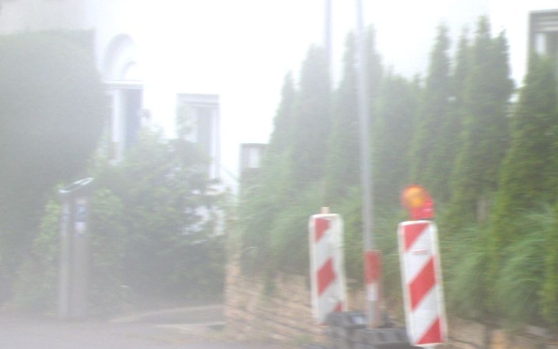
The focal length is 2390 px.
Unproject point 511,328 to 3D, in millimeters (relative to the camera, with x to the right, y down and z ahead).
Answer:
(1867, 1222, 19073)

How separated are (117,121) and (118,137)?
22 cm

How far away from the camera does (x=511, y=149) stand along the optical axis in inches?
779

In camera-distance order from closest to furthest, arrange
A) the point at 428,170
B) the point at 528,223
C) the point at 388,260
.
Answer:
the point at 528,223, the point at 388,260, the point at 428,170

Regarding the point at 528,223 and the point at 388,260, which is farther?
the point at 388,260

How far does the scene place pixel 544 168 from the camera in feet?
61.2

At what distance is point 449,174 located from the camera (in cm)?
2099

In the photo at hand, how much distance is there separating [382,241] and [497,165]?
2568 mm

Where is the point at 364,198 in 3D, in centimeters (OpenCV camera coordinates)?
(83, 23, 2316)

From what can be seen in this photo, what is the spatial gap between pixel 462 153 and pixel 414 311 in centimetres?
153

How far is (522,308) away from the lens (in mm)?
18462

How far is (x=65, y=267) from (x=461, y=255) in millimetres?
11629

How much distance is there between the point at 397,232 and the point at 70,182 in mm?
11598

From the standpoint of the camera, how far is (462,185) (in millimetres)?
20864

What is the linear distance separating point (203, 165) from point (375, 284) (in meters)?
10.3

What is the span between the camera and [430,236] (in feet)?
65.1

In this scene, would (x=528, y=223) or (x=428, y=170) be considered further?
(x=428, y=170)

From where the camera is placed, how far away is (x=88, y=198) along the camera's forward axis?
32.8m

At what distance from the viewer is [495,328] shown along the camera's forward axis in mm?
19146

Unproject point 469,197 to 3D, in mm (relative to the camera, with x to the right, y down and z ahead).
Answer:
(1661, 203, 20849)

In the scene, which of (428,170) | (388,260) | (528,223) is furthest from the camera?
(428,170)

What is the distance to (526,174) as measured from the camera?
1996 cm
